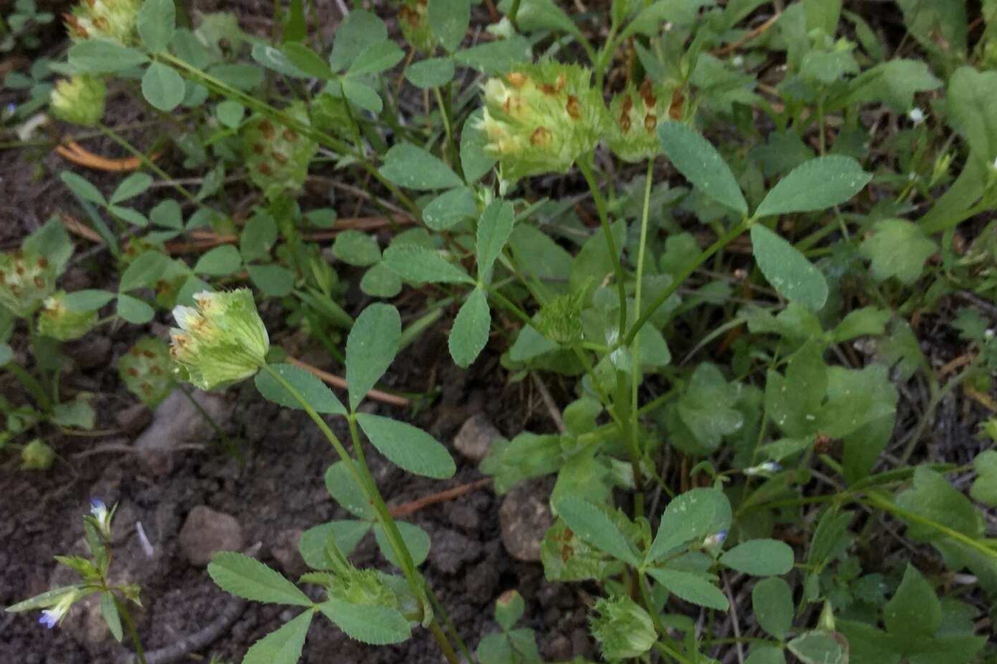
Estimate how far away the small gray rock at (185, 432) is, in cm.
23.6
